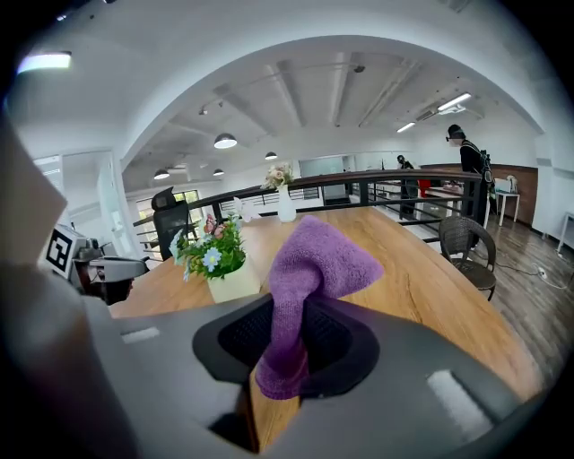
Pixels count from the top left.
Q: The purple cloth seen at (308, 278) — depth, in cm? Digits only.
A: 9.6
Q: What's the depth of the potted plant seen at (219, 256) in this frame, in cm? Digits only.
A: 19.4
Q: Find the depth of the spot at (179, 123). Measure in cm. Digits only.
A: 253.4
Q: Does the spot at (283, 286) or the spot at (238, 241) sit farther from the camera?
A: spot at (238, 241)
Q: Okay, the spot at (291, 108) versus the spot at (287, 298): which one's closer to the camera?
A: spot at (287, 298)
